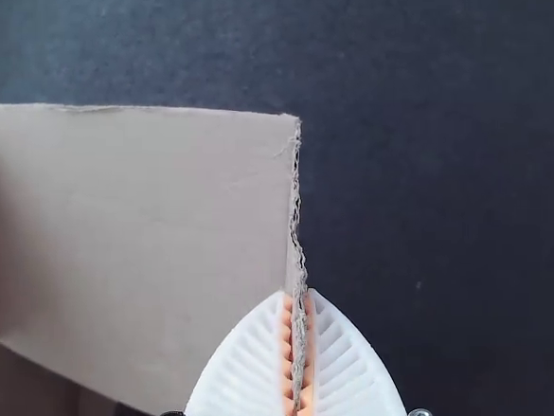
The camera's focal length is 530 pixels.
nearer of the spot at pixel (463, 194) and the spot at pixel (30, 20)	the spot at pixel (463, 194)
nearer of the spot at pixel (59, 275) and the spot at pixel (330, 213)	the spot at pixel (59, 275)
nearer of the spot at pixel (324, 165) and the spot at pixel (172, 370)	the spot at pixel (172, 370)
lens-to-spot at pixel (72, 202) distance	0.198 m
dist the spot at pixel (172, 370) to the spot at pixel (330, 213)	0.145 m
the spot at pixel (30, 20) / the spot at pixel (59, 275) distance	0.377 m
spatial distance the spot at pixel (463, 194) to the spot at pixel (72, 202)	0.208 m
